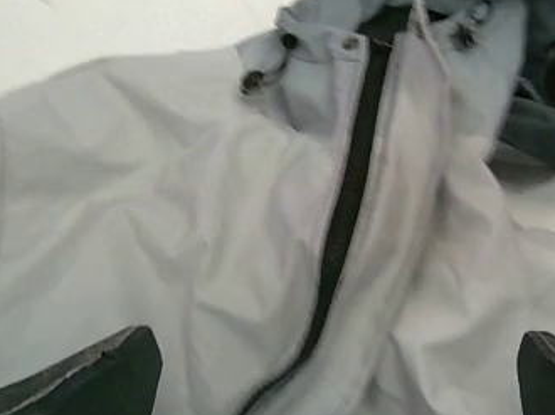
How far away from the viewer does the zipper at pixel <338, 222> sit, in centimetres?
34.0 cm.
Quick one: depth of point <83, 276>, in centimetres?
36.8 cm.
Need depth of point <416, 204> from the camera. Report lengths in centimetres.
35.2 cm.
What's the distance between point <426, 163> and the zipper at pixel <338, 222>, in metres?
0.062 m.
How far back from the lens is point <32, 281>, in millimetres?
367 mm.
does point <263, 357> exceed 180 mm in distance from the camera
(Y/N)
Y.
